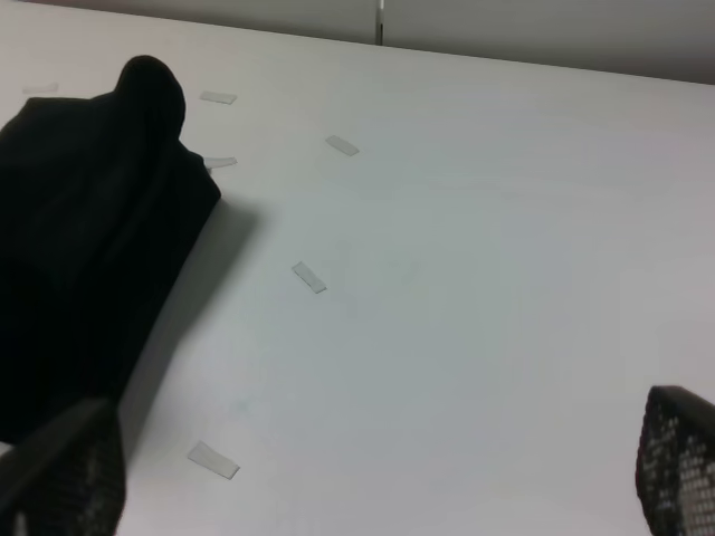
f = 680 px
Find the depth of the point at <417, 216>. Use m. 0.503 m
Find the depth of the point at <86, 47>. Use m. 0.665 m
Find the depth of the point at <542, 251>. Use m. 0.479 m
Find the depth of the point at <333, 439>. Use m. 0.378 m
Find the depth of the point at <324, 321>. Use m. 0.435 m
